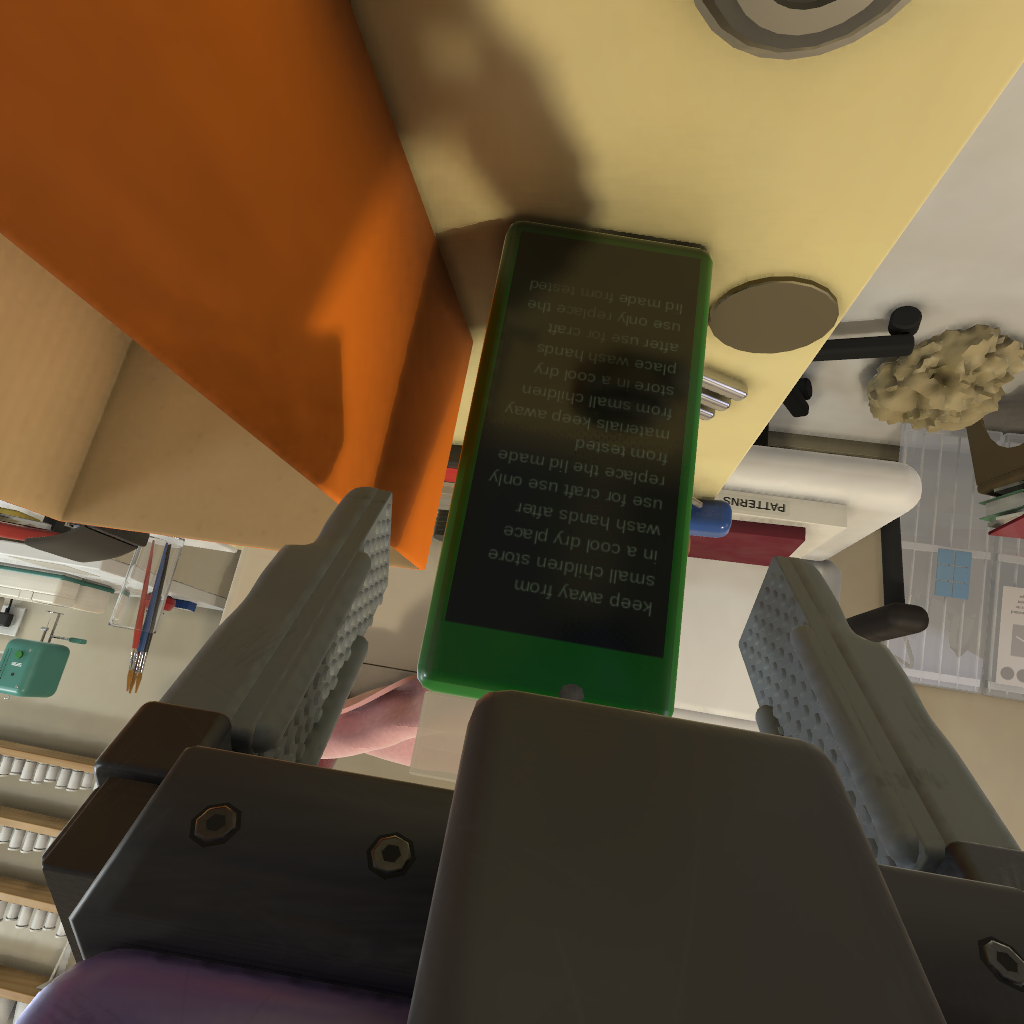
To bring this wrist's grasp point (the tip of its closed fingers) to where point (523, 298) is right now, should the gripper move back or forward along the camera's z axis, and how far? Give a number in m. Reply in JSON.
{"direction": "forward", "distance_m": 0.056}

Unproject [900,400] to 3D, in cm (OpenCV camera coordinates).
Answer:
(87.2, -25.0, 141.8)

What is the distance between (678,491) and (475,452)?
64 mm

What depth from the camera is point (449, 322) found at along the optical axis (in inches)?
10.60

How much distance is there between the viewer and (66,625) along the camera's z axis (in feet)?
6.168

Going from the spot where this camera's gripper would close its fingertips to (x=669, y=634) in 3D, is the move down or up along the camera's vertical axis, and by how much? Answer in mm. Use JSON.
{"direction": "down", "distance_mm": 21}

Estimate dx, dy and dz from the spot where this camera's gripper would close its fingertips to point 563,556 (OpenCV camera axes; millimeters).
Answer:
(0, -1, 31)

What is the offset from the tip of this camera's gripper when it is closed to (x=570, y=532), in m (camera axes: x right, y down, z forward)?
(0.003, -0.008, 0.033)

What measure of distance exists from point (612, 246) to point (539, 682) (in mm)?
149

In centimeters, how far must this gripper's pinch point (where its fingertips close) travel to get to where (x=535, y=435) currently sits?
5.7

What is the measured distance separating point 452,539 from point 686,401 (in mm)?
87

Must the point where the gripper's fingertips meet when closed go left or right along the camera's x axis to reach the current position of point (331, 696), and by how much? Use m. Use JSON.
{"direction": "left", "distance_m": 0.050}

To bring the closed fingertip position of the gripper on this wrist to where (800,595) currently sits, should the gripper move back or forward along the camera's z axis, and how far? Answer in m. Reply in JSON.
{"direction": "back", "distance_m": 0.022}

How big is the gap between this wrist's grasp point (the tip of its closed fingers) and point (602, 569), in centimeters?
3.2

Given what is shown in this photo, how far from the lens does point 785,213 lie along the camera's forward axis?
0.672 ft

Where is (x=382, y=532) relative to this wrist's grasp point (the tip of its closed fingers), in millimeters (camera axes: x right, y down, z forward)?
(-45, -10, -11)

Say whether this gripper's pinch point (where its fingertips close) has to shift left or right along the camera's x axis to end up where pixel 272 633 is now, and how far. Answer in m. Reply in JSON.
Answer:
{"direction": "left", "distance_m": 0.053}

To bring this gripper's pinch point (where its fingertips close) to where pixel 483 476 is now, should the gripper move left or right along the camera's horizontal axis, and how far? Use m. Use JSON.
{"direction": "left", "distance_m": 0.024}

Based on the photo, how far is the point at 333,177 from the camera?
0.541ft

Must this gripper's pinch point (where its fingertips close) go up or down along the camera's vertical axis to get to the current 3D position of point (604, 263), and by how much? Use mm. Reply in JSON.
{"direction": "up", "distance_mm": 100}
